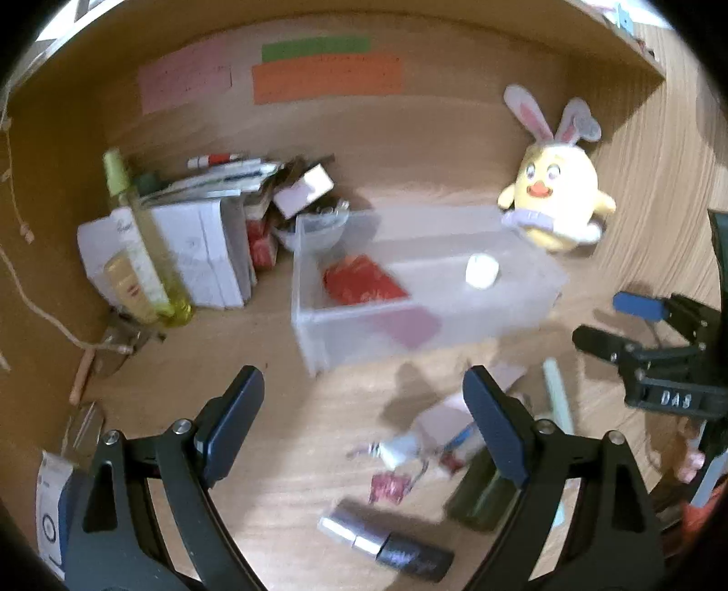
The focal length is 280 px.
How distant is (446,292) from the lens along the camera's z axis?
318mm

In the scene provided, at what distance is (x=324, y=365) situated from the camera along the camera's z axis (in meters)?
0.24

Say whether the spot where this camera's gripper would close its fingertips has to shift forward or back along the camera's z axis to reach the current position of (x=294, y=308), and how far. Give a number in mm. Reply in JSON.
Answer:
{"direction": "forward", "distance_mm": 64}

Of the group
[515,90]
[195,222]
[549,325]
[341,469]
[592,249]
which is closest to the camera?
[341,469]

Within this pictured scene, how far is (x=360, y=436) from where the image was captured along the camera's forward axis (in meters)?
0.20

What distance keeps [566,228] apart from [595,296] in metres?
0.11

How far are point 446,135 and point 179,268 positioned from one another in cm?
41.6

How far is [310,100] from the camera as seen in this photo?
0.31 metres

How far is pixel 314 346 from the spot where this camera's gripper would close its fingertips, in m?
0.09

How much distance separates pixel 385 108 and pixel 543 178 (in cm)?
25.2

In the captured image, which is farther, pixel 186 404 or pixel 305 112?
pixel 305 112

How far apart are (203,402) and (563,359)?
36.3 cm

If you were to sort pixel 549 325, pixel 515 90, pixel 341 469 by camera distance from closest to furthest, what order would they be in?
pixel 341 469
pixel 549 325
pixel 515 90

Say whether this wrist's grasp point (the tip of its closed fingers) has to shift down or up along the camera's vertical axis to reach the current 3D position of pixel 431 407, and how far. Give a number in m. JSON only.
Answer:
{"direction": "down", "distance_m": 0.055}

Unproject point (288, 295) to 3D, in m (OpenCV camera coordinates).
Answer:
(-0.090, 0.003, 0.326)

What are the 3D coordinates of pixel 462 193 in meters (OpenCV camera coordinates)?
(0.171, -0.173, 0.439)

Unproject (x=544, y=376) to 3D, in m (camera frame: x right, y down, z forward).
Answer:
(0.177, 0.082, 0.224)

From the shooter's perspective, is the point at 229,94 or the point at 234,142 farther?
the point at 234,142

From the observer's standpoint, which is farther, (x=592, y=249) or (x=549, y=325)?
(x=592, y=249)

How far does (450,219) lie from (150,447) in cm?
36.0

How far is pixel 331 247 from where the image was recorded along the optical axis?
34.0cm

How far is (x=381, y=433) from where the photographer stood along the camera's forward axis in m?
0.20

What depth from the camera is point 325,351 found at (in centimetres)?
22.1

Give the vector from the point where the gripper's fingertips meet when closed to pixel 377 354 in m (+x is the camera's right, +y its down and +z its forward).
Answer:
(0.012, 0.018, 0.110)

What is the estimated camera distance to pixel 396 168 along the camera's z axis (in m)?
0.40

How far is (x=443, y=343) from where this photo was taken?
25.3 cm

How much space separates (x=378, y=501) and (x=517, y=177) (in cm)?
49.1
